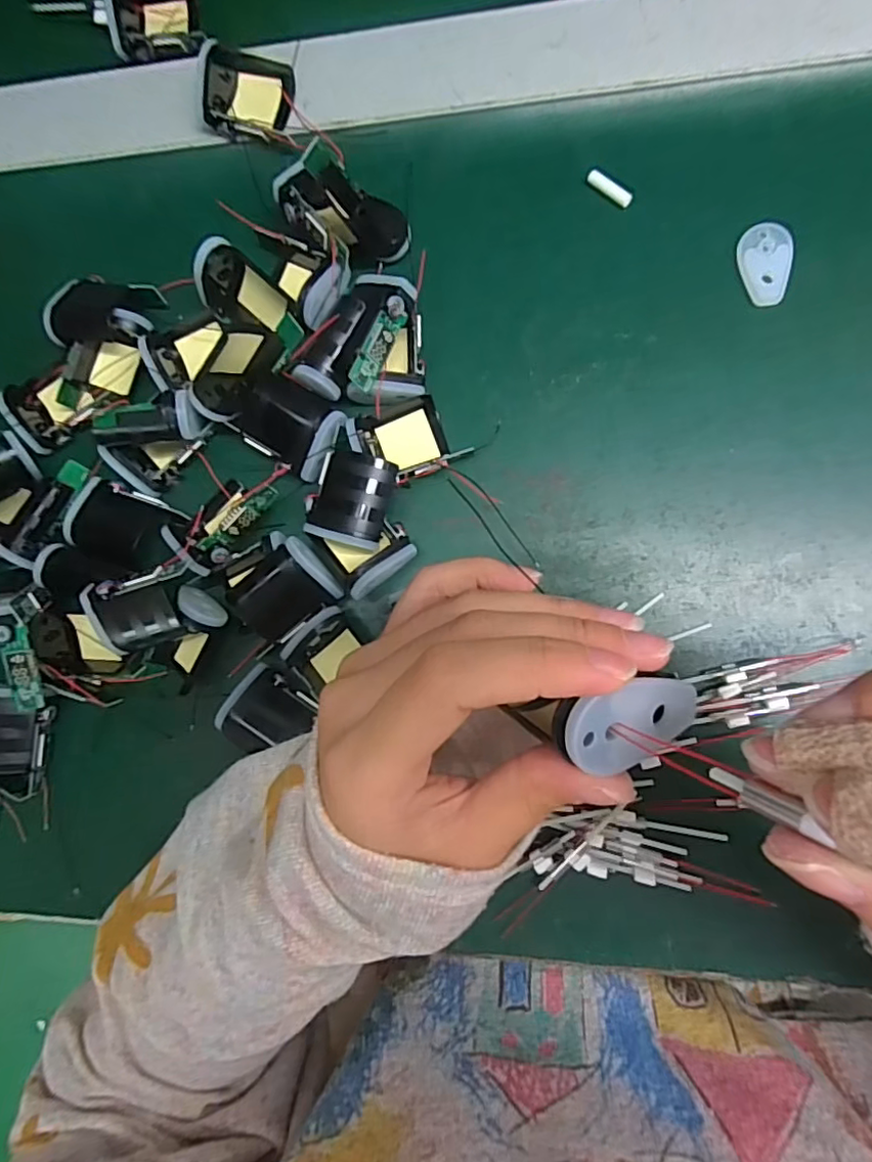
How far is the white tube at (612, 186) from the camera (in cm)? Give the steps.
Opposite edges: (587, 173), (631, 205)
Physical span ≈ 2.5 cm
Apparent span = √((631 − 587)² + (205 − 173)²) = 54 px
Focal length ≈ 600 px
Depth = focal length × physical span ÷ apparent span = 600 × 2.5 ÷ 54 = 27.8 cm
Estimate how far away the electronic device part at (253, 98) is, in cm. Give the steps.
Opposite edges: (235, 49), (235, 141)
Physical span ≈ 4.5 cm
Apparent span = 141 − 49 = 92 px
Depth = focal length × physical span ÷ apparent span = 600 × 4.5 ÷ 92 = 29.3 cm
